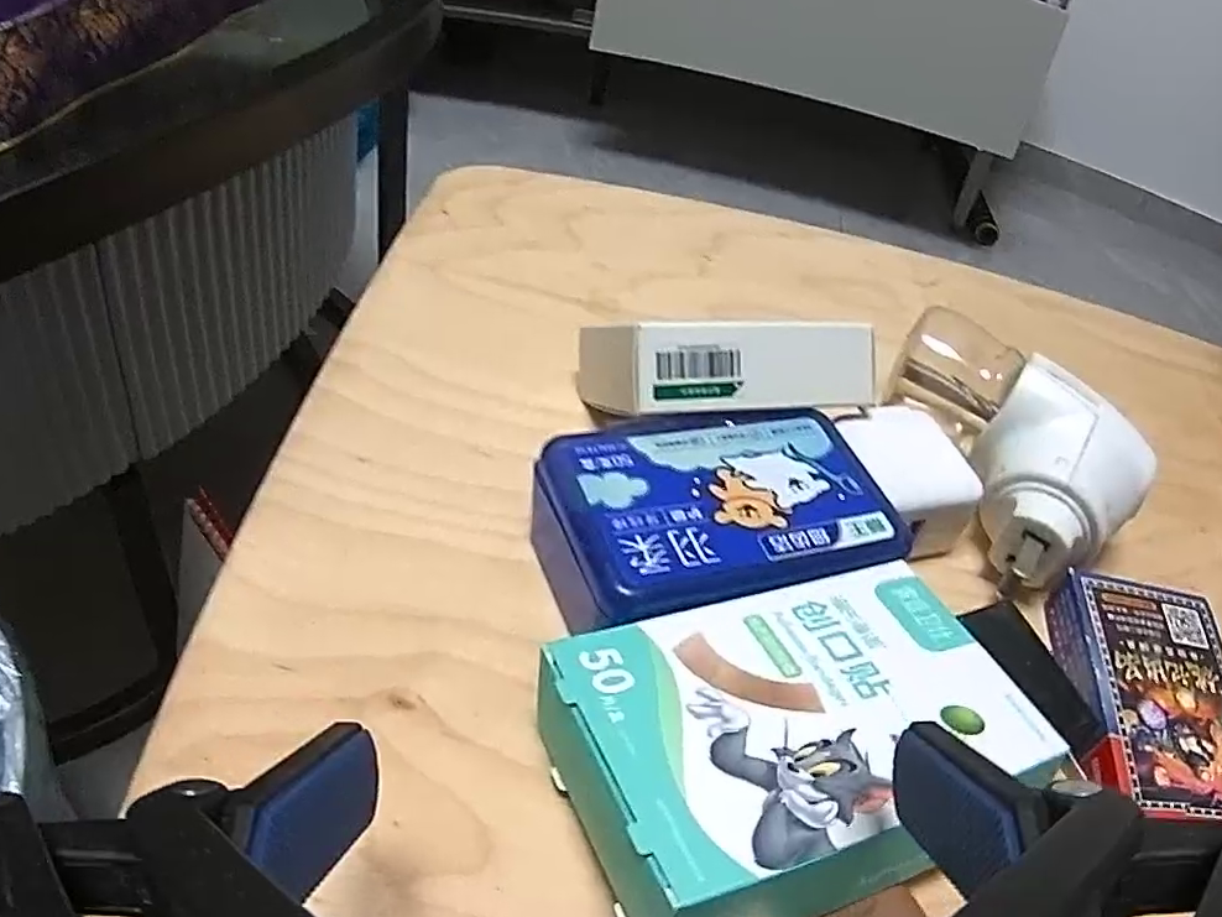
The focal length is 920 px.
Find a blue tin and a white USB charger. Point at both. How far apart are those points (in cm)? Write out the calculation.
Blue tin: at (716, 511), depth ~ 22.7 cm
White USB charger: at (912, 474), depth ~ 26.0 cm
Difference across the image ~ 6.2 cm
Depth difference = 26.0 - 22.7 = 3.3 cm
Distance = sqrt(difference across the image**2 + depth difference**2) = sqrt(6.2**2 + 3.3**2) = 7.0 cm
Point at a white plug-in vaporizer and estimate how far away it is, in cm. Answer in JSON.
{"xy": [1060, 447], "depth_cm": 25.7}
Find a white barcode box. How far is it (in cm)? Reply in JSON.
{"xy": [726, 368], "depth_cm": 25.1}
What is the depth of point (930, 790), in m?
0.123
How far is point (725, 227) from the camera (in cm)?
40.2
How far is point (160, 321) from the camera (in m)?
0.398
